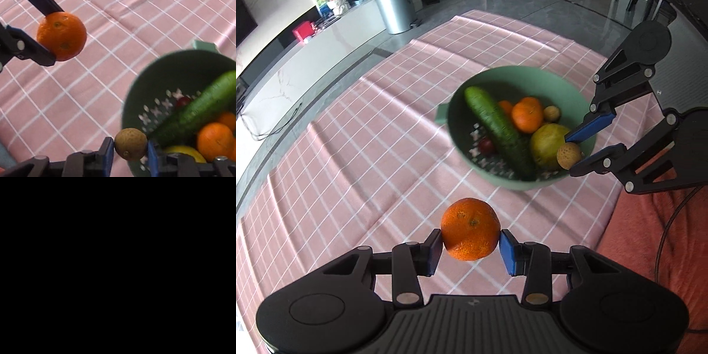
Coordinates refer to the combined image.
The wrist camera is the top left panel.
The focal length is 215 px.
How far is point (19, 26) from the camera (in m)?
0.34
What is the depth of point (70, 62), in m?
0.32
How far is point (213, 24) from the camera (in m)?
0.39
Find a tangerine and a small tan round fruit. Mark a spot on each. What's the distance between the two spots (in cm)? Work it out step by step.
Tangerine: pixel (62, 35), depth ≈ 15.9 cm
Small tan round fruit: pixel (130, 143), depth ≈ 14.6 cm
Offset across the image ≈ 9.7 cm
Depth offset = 15.9 - 14.6 = 1.3 cm
Straight-line distance = sqrt(offset across the image^2 + depth offset^2) = sqrt(9.7^2 + 1.3^2) = 9.8 cm
